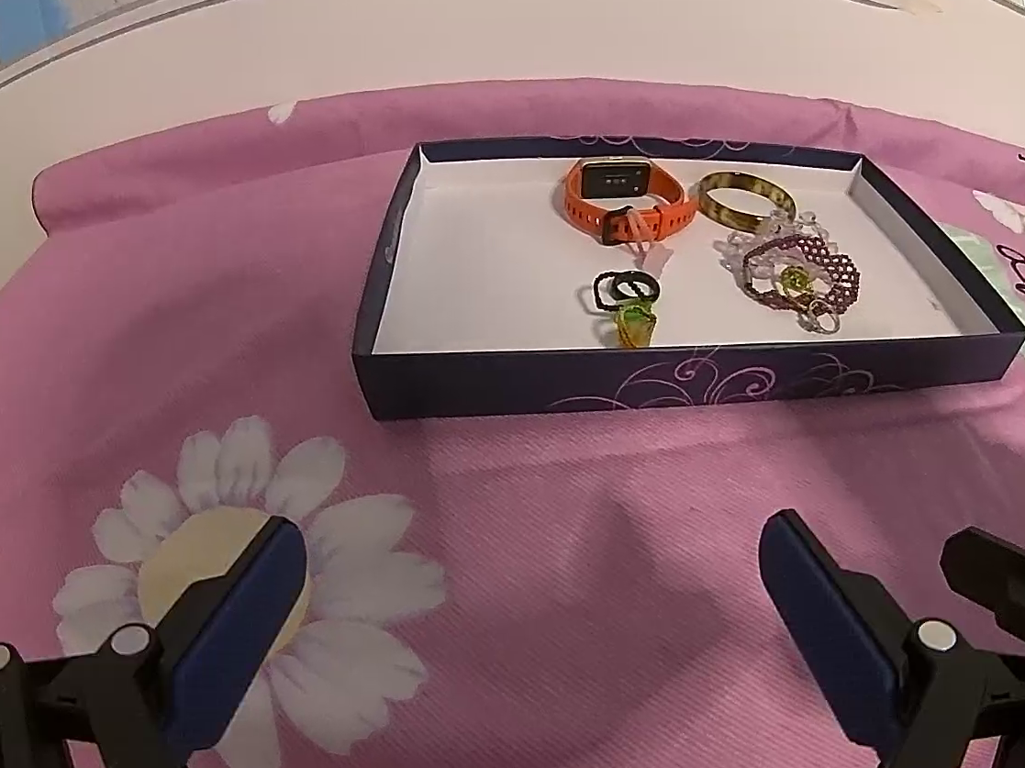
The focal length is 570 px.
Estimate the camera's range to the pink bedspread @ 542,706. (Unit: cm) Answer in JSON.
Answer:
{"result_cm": 12.9}
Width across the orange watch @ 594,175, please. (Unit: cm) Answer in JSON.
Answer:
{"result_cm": 6.9}
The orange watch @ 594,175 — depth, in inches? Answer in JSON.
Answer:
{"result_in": 12.0}
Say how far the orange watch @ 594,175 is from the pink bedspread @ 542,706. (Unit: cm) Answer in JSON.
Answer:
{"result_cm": 26.5}
